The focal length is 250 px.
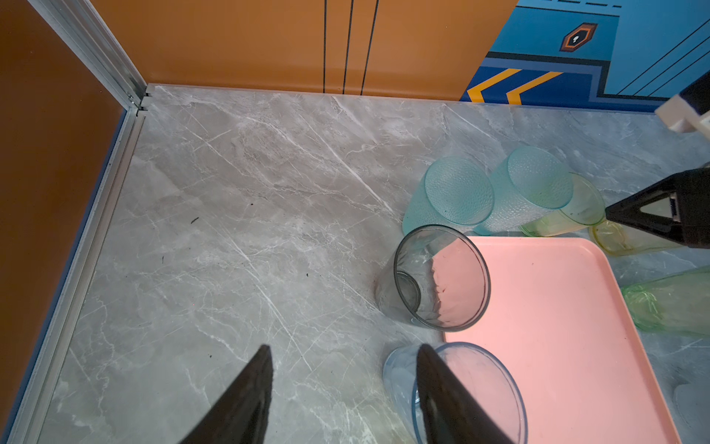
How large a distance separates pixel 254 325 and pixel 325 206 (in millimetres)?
173

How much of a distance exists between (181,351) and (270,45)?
42.3 cm

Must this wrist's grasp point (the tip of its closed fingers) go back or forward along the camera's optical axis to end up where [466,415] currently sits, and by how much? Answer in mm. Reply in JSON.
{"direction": "back", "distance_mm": 33}

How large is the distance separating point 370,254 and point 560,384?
280 mm

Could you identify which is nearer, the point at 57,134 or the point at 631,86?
the point at 57,134

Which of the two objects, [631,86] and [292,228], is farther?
[631,86]

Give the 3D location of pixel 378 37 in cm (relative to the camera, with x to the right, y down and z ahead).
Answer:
(5.0, -26.7, 39.4)

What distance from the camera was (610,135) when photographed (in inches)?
19.13

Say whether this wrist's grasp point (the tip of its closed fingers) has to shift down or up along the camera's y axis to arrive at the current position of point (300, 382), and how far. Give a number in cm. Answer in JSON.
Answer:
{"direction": "down", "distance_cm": 12.7}

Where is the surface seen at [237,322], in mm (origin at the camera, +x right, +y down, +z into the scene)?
(-133, 119, 303)

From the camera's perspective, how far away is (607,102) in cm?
52.4

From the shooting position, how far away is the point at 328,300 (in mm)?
322

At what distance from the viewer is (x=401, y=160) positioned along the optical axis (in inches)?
16.39

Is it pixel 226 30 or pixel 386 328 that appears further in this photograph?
pixel 226 30

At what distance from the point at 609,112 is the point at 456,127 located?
0.35 meters

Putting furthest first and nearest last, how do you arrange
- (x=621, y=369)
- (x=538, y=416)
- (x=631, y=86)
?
(x=631, y=86), (x=621, y=369), (x=538, y=416)

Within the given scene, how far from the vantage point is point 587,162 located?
455 mm

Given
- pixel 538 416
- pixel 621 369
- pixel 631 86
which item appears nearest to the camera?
pixel 538 416

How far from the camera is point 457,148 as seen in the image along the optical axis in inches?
17.21

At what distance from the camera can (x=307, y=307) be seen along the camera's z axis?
0.32 m

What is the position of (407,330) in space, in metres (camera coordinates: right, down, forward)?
(0.077, 0.135, 0.319)

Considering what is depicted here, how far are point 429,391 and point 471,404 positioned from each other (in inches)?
0.72

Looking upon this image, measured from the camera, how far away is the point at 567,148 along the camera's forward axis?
1.519ft

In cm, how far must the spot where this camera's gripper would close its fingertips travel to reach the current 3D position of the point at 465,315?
15.3

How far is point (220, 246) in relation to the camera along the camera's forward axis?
0.33 meters

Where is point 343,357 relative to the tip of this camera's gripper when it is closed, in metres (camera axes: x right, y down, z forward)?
(-0.005, 0.107, 0.205)

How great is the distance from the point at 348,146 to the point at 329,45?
15.3 cm
